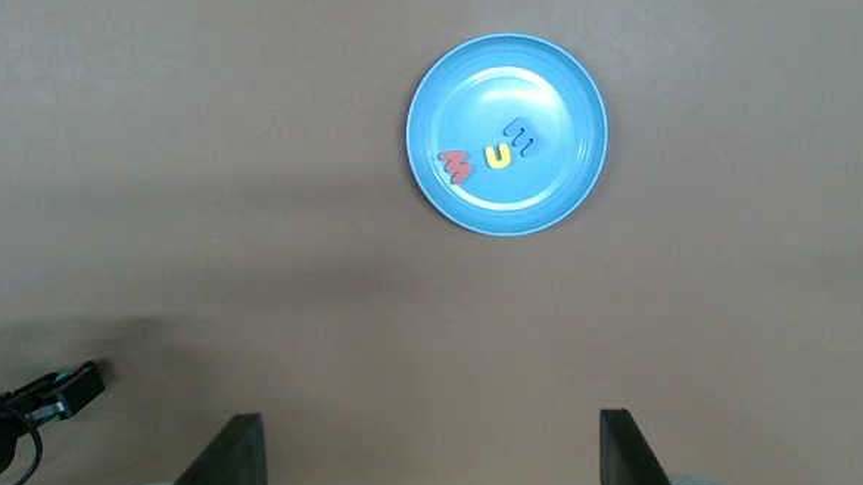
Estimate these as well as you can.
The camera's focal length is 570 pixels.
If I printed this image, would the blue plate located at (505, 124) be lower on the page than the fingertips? No.
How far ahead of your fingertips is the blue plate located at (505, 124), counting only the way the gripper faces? 42.5 centimeters.
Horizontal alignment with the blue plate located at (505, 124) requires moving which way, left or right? Right.
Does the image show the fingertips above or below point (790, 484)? Above.
